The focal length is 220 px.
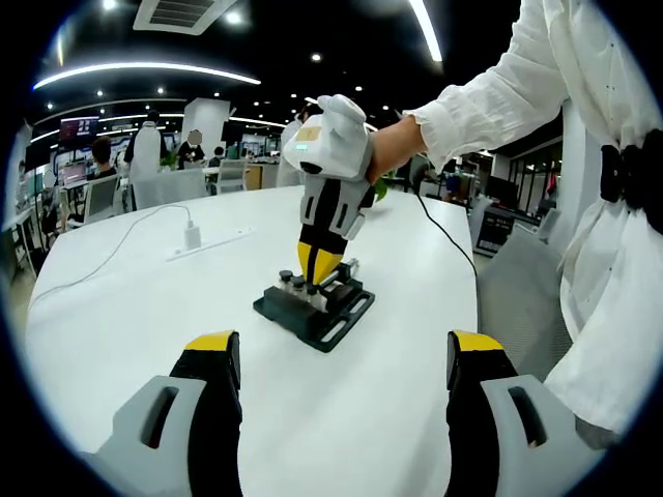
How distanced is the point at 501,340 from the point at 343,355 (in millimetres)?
241

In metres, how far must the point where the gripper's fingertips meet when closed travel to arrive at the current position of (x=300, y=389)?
0.126

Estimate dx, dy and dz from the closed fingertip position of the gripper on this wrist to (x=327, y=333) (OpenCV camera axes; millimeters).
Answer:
(-20, 63, 154)

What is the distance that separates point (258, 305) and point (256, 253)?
7.95 inches

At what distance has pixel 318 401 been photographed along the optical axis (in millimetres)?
175

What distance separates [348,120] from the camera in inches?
7.38

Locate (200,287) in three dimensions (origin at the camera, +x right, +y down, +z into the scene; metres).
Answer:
(-0.240, 0.079, 0.315)

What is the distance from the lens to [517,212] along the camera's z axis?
2204mm

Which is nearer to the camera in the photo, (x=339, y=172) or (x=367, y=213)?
(x=339, y=172)

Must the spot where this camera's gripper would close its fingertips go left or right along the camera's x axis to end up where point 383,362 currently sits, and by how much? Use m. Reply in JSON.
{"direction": "right", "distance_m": 0.049}

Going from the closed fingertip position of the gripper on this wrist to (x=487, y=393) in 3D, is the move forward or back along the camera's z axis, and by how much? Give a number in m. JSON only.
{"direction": "back", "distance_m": 0.066}

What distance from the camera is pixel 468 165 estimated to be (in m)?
4.607

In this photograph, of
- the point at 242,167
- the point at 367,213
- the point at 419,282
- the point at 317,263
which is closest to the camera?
the point at 317,263

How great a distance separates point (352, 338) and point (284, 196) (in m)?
1.033

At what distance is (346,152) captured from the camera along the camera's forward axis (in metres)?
0.201

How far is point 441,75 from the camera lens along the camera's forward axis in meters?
2.886

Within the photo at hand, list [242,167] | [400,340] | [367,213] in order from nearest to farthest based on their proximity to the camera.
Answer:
[400,340]
[367,213]
[242,167]

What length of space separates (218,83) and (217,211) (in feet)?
16.997

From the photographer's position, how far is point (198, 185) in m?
1.090

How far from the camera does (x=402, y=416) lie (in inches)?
6.31

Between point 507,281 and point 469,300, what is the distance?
8.8 cm

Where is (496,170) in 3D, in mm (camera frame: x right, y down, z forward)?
(4169, -1891, 4542)

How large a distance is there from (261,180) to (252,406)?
5193 millimetres

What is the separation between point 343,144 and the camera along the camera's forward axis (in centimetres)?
19.9

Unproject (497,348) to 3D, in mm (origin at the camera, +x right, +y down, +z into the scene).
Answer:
(74, 50, 74)

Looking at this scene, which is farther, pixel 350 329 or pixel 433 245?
pixel 433 245

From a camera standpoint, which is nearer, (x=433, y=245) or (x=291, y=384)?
(x=291, y=384)
